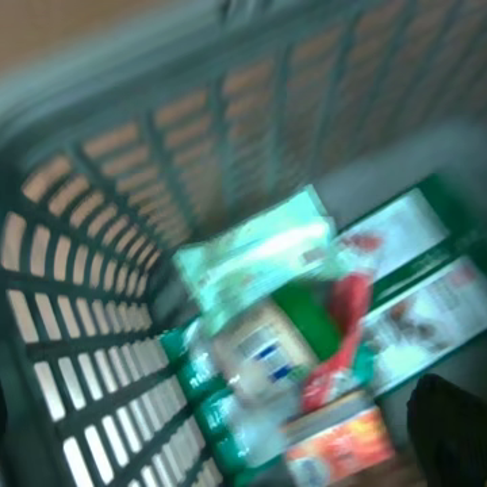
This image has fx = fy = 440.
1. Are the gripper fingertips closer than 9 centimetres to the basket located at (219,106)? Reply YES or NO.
NO
